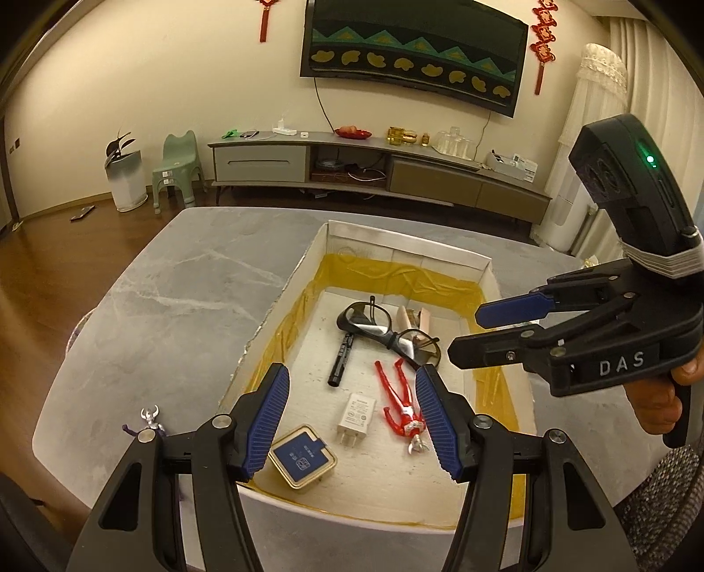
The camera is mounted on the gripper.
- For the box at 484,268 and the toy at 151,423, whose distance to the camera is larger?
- The box.
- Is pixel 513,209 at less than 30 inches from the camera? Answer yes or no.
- No.
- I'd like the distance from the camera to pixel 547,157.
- 59.4 inches.
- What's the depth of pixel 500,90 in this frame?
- 46.2 inches.
